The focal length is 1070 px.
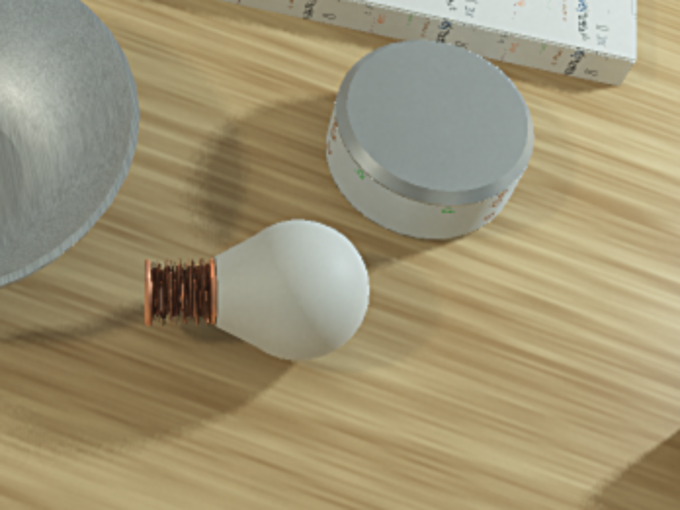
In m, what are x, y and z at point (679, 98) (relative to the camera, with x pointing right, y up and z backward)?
(0.163, 0.075, -0.523)

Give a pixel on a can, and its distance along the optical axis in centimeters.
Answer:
[428,139], 44.1 centimeters

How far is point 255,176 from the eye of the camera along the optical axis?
460mm

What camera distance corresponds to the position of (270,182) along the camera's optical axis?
460mm

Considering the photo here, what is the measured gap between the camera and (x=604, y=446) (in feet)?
1.39

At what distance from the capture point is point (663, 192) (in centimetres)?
49.3

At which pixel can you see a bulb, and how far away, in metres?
(270, 290), 0.381 metres

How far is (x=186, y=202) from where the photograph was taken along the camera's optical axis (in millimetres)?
448

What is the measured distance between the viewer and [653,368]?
446mm

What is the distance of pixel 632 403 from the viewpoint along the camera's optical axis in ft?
1.43

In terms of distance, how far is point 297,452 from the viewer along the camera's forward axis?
40.1 cm
